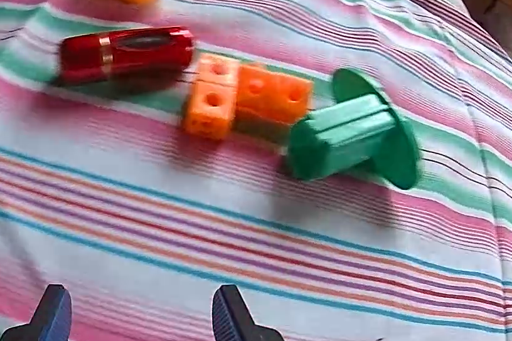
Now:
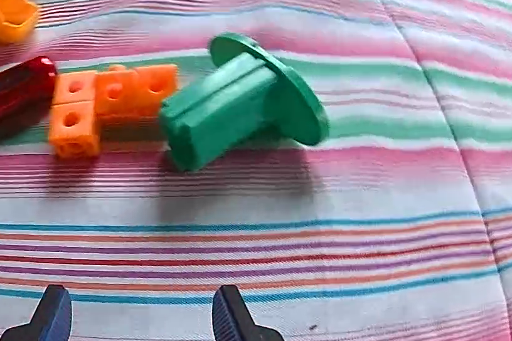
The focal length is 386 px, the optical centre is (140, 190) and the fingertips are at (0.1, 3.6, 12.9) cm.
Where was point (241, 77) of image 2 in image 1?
[370, 114]
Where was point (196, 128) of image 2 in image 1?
[334, 147]
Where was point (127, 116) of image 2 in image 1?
[260, 114]
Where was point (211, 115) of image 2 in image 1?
[347, 139]
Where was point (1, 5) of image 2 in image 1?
out of view
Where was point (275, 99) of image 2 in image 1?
[389, 142]
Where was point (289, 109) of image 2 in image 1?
[396, 154]
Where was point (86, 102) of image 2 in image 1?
[228, 88]
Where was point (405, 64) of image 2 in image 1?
[468, 139]
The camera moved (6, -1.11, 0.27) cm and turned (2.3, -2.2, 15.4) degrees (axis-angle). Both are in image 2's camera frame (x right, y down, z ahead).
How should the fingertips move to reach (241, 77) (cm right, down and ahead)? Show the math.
Match in image 1: (370, 114)
Lens distortion: too large to triangulate
Estimated depth ≈ 15.3 cm
Right of the camera ≈ 4.2 cm
Down from the camera ≈ -4.8 cm
From the fingertips = (right, down, depth) − fingertips = (4.2, -4.8, 15.3) − (0.1, 3.6, 12.9) = (4.1, -8.4, 2.4) cm
Between the fingers? no
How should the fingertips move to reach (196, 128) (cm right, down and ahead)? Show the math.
Match in image 1: (334, 147)
Lens distortion: too large to triangulate
Estimated depth ≈ 14.6 cm
Right of the camera = (x − centre x) × depth ÷ focal length = (196 − 140) × 14.6 ÷ 386 = 2.1 cm
Down from the camera = (y − centre y) × depth ÷ focal length = (128 − 190) × 14.6 ÷ 386 = -2.3 cm
From the fingertips = (right, down, depth) − fingertips = (2.1, -2.3, 14.6) − (0.1, 3.6, 12.9) = (2.0, -5.9, 1.7) cm
Between the fingers? no
